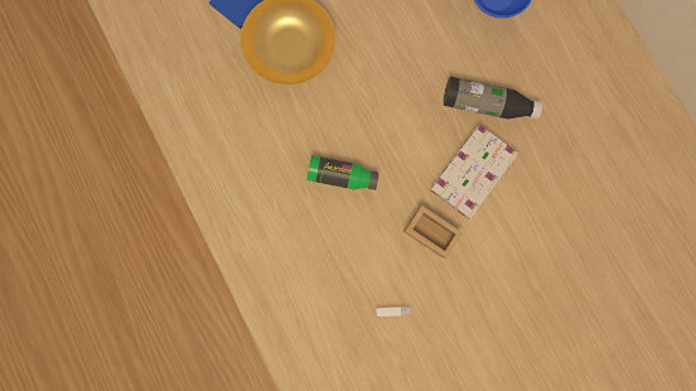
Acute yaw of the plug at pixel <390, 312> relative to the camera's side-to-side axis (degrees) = 3 deg
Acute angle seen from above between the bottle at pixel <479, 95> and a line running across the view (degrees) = 12 deg
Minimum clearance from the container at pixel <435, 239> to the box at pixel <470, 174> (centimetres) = 2.8cm
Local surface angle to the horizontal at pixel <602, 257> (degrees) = 0 deg
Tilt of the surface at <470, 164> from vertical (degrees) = 90 deg
